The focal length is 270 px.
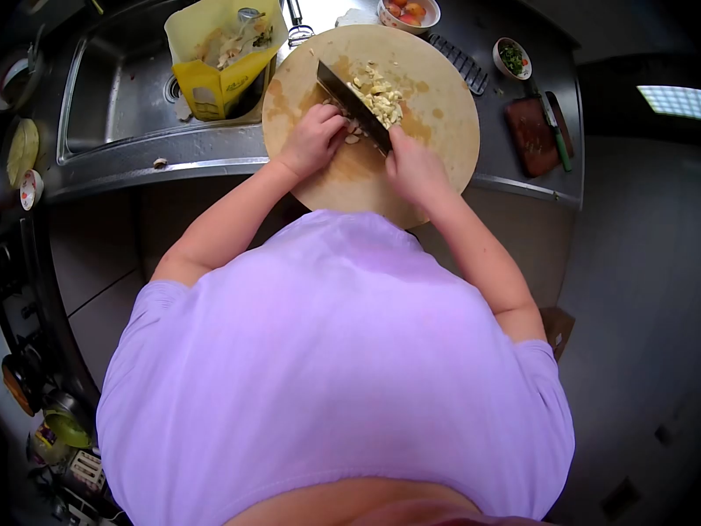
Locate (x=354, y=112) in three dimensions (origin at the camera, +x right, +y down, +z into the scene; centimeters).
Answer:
(0.8, -24.6, 39.5)

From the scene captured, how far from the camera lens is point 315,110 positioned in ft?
1.134

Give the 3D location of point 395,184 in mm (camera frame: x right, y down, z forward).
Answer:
(60, -104, 346)

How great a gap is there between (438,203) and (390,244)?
95 millimetres

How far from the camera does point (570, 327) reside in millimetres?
1479

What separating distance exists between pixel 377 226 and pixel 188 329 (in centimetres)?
28.9

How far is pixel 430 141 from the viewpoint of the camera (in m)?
0.432

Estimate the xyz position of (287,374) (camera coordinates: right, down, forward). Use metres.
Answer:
(-0.038, 0.068, 0.153)

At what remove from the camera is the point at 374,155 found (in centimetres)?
42.3

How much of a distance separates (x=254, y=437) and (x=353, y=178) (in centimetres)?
39.2

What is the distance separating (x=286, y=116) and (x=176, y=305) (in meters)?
0.342

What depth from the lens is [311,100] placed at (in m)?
0.385

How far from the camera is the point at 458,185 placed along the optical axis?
46.3 centimetres

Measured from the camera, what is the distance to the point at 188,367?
0.464ft

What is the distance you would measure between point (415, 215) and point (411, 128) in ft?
0.511

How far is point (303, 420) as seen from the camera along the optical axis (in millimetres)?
136

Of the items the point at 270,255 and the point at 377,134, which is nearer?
the point at 270,255

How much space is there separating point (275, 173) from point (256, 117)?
194 mm

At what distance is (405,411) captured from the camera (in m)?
0.152
